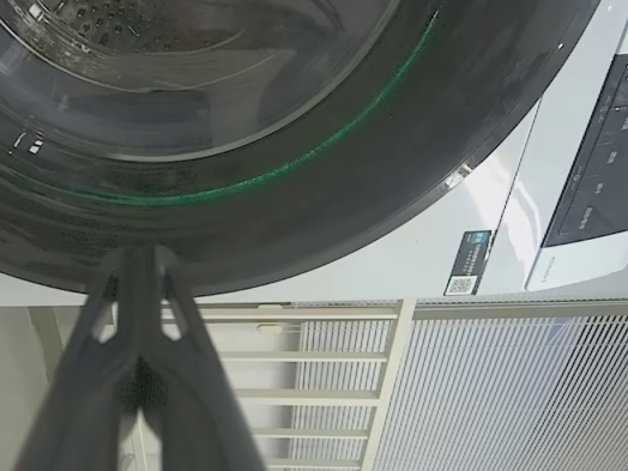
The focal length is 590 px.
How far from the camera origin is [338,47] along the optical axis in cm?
36.6

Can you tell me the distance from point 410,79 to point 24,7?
9.78 inches

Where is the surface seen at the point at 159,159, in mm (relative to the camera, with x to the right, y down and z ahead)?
(-98, -50, 375)

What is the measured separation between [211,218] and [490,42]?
191mm

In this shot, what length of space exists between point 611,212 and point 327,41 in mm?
279

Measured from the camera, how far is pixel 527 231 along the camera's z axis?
1.649 feet

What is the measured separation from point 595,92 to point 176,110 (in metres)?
0.274

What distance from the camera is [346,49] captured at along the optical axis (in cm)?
36.7

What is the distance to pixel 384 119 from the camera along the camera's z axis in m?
0.377

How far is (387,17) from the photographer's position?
0.357 metres

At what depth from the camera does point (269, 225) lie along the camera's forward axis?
0.399 metres

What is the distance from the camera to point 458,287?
516mm

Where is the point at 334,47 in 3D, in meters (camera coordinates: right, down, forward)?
(0.013, -0.114, 0.366)

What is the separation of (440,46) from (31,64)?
0.841 feet

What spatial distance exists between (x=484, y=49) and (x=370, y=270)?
0.198 m

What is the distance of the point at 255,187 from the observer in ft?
1.275

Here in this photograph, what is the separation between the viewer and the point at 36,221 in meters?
0.363

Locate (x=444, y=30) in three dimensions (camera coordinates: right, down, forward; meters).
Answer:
(0.071, -0.115, 0.354)
